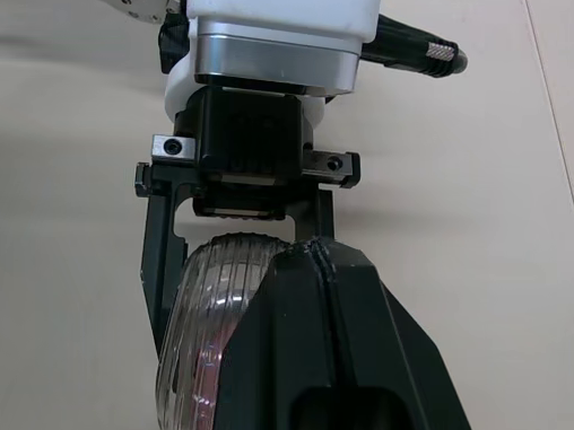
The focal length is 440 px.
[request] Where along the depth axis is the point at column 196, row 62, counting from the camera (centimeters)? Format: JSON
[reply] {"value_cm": 11}
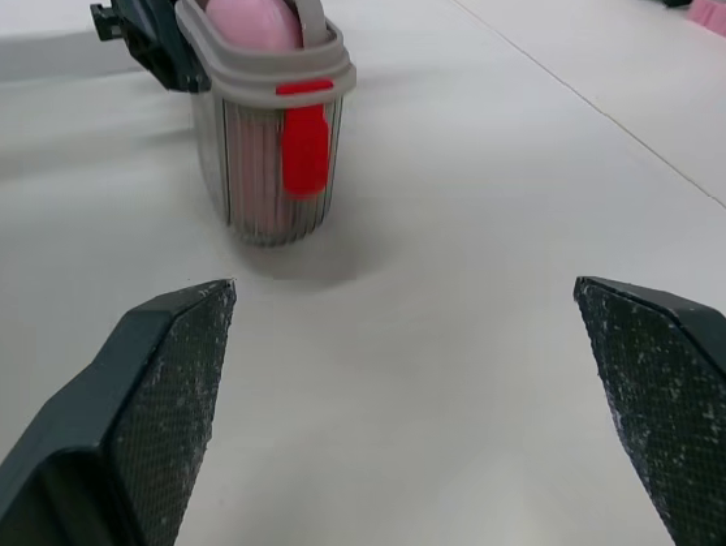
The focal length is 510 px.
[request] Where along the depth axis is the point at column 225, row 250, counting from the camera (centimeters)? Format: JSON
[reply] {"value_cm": 20}
